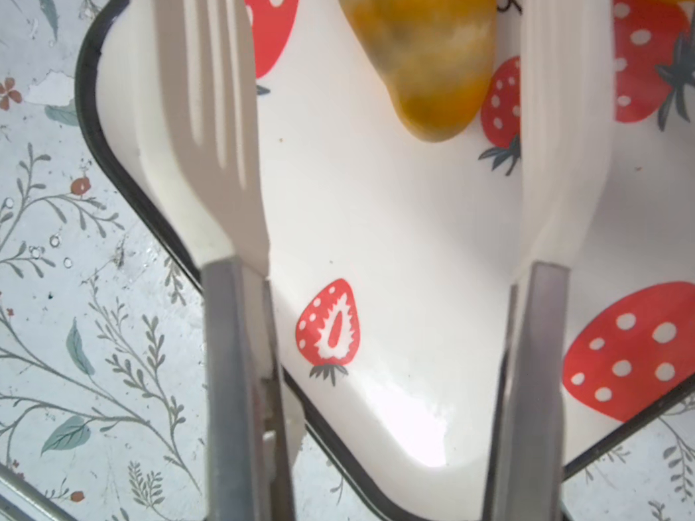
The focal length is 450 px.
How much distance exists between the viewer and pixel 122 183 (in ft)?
0.677

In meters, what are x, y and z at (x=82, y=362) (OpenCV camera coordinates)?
(-0.136, 0.049, 0.246)

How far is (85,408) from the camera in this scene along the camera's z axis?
0.250 m

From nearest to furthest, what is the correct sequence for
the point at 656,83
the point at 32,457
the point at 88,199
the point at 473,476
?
the point at 656,83 < the point at 473,476 < the point at 88,199 < the point at 32,457

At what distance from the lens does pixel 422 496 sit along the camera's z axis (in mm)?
204

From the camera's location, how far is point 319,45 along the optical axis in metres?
0.191

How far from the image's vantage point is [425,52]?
6.04 inches

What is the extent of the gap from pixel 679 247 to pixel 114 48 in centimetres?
25.2

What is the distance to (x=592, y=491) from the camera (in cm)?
19.8

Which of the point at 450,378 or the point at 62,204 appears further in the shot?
the point at 62,204

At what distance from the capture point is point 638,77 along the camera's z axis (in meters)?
0.167

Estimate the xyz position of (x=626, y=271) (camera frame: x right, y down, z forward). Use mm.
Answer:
(118, 4, 178)

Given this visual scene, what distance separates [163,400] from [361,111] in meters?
0.168

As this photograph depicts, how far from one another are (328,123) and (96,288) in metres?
0.143

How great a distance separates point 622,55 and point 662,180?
1.96 inches

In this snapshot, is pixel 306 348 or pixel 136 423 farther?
pixel 136 423

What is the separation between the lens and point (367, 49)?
0.164 metres

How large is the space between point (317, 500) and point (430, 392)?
0.081 m

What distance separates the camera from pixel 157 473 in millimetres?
246

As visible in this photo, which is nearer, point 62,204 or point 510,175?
point 510,175

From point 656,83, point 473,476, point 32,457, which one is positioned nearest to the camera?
point 656,83

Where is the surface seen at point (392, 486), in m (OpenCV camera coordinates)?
(0.022, 0.096, 0.205)

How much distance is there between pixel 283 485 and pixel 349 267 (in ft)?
0.447
